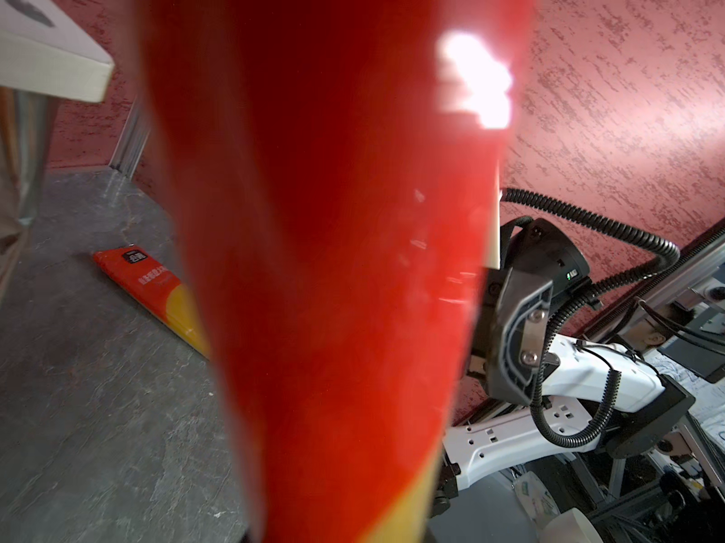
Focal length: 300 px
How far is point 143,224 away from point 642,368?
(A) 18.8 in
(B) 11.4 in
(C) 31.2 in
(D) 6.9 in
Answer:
C
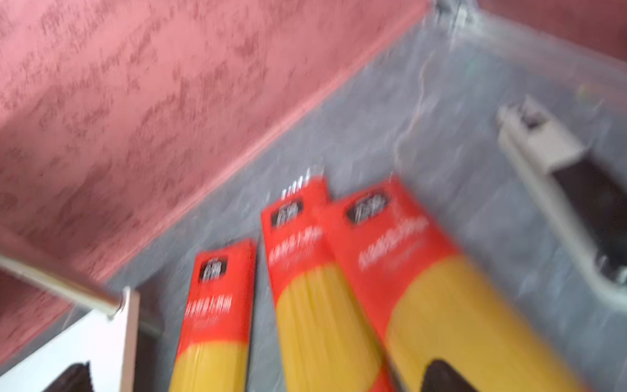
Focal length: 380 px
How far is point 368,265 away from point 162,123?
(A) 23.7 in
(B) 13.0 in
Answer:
B
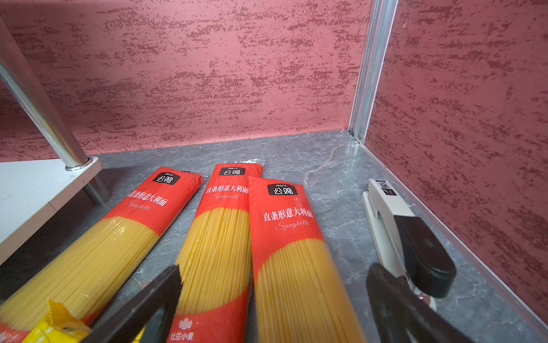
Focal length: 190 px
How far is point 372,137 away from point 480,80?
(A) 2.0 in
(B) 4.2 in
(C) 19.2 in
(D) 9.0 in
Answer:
D
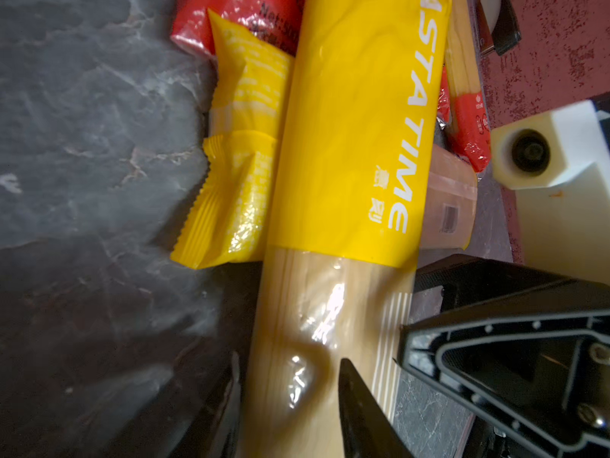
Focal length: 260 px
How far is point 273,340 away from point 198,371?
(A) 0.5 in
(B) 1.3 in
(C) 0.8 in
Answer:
B
